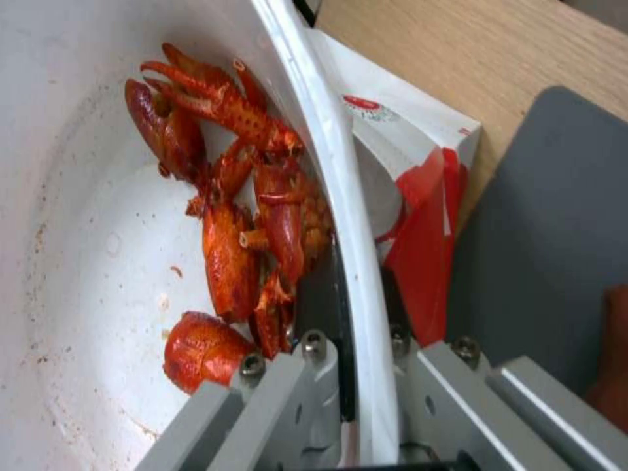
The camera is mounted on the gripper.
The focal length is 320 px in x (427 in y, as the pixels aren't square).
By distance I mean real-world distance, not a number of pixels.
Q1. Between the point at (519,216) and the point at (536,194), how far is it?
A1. roughly 19mm

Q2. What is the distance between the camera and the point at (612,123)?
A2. roughly 240mm

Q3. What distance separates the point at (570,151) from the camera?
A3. roughly 256mm

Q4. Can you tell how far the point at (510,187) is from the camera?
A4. roughly 283mm

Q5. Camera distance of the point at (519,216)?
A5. roughly 280mm

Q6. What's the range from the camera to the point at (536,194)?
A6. roughly 271mm

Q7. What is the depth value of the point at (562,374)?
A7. roughly 262mm

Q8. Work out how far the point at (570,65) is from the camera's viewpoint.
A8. roughly 257mm

